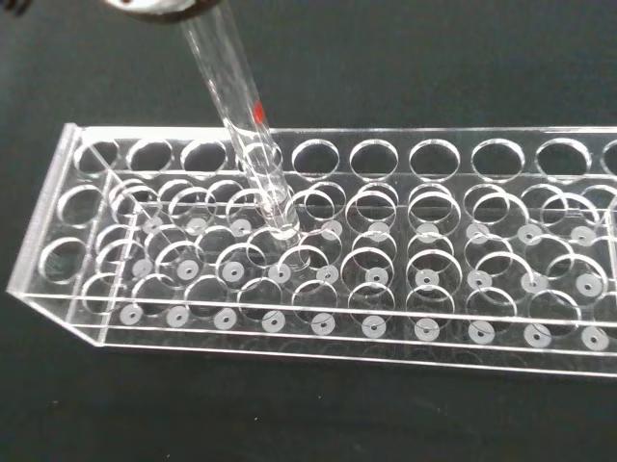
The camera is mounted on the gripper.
the spot at (x=601, y=363) distance from lens - 0.25 meters
viewer distance to the spot at (x=235, y=259) - 0.30 meters
the spot at (x=532, y=272) camera distance - 0.28 meters
d(the spot at (x=549, y=27), the spot at (x=532, y=272)) - 0.16 meters
the spot at (x=304, y=158) z-depth - 0.33 meters
